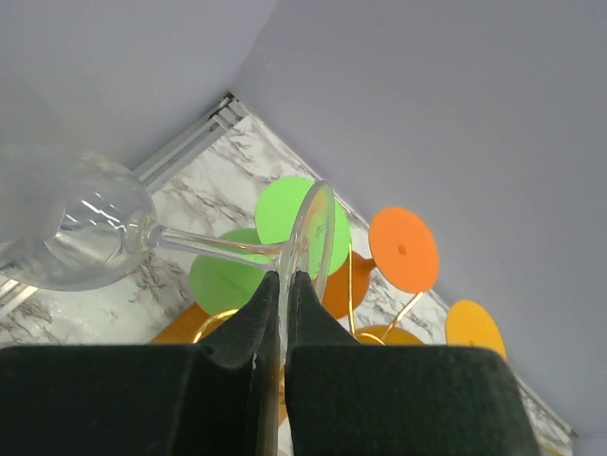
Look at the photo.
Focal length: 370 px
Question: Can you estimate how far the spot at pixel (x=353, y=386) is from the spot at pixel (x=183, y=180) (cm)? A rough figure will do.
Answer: About 60 cm

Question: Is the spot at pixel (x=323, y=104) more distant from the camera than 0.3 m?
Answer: Yep

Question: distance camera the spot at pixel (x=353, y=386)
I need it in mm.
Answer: About 31 mm

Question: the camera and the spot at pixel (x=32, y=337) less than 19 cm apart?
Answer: Nope

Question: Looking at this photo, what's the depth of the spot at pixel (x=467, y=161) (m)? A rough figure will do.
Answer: About 0.58 m

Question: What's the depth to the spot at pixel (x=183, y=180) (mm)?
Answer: About 594 mm

